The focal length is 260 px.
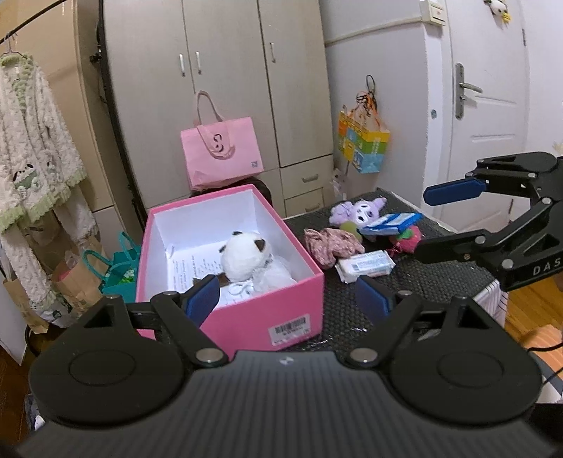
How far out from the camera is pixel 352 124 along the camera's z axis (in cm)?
106.2

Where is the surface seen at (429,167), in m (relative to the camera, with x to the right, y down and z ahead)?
(0.549, -0.190, 0.878)

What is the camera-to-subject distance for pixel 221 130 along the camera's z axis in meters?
1.044

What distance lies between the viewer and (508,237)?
0.108 metres

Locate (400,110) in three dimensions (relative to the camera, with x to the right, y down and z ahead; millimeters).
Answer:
(451, -416, 898)

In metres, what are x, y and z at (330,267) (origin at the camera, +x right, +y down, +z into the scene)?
(0.073, 0.081, 0.416)

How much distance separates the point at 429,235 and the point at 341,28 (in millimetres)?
1117

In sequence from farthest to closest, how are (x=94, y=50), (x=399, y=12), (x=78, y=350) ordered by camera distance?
(x=94, y=50) → (x=399, y=12) → (x=78, y=350)

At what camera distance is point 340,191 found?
1420 millimetres

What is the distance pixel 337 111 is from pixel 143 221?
1.178 meters

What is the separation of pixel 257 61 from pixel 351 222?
0.956 m

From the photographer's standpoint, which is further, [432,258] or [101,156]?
[101,156]

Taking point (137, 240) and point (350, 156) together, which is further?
point (137, 240)

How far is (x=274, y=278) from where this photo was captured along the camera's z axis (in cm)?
35.1

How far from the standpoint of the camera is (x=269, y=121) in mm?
1203

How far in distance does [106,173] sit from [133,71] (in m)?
0.501

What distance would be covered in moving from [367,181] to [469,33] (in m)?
0.884

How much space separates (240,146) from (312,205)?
62.6 centimetres

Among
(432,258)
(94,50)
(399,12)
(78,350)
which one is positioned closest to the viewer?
(78,350)

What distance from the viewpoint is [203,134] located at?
1.023m

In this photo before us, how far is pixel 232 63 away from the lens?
1009mm

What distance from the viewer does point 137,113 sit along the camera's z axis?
0.915 meters

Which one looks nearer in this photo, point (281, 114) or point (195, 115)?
point (195, 115)
